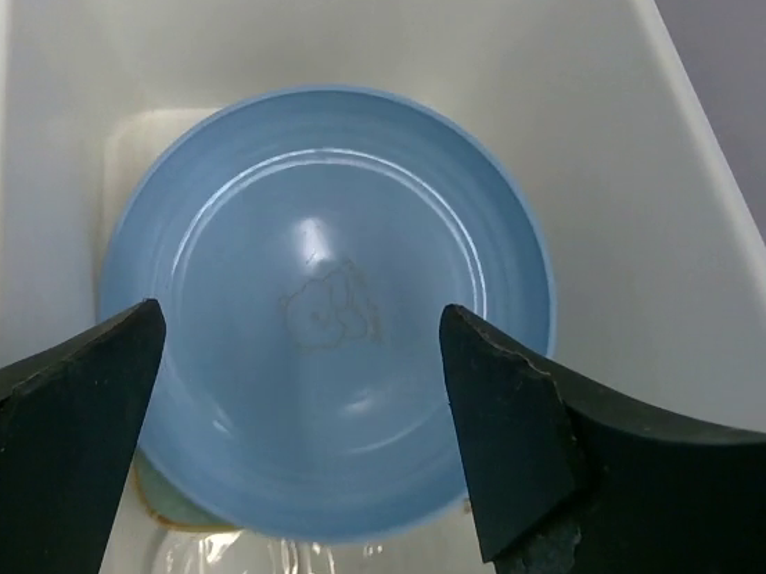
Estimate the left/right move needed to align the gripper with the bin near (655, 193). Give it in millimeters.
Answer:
Right by 164 mm.
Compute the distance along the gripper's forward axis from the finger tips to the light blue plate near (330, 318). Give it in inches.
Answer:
2.7 in.
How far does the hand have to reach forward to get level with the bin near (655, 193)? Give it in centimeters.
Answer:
10.4 cm.
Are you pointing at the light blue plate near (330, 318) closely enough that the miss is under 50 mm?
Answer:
No.
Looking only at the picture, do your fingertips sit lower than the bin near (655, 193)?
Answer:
Yes.
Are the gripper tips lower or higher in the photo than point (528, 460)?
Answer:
Higher.
